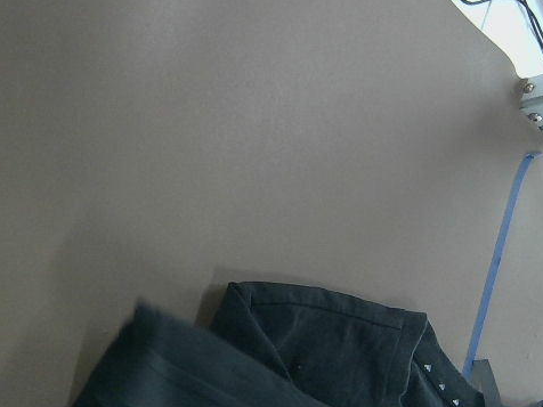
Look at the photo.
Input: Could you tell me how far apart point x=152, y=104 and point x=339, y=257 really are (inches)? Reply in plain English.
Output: Just about 5.8 inches.
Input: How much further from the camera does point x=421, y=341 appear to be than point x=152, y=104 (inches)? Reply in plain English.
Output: That's about 3.6 inches.
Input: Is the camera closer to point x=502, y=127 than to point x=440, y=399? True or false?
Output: False.
